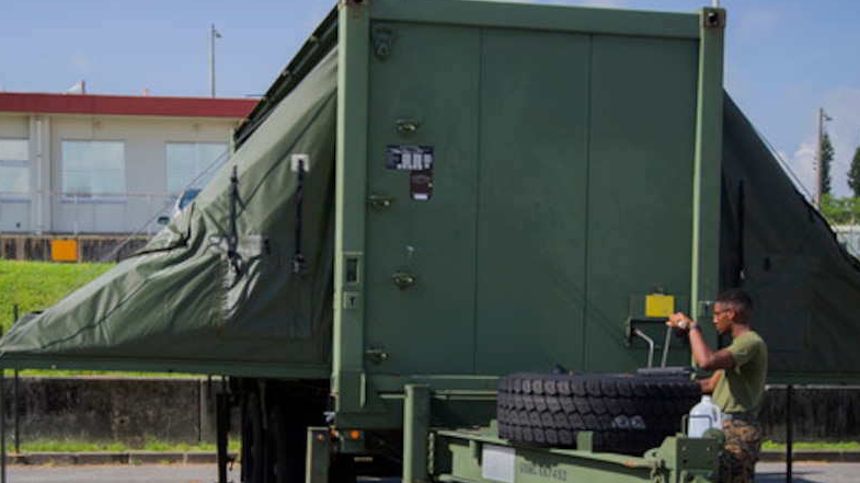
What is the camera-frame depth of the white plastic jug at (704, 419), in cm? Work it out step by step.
Edge pixels: (703, 395), (703, 436)
Physical span parallel to the image plane ≈ 20.0 cm
Span in pixels = 436 - 395 = 41 px
Focal length ≈ 1220 px
Distance = focal length · physical span / span in pixels = 1220 · 20.0 / 41 = 595.1 cm
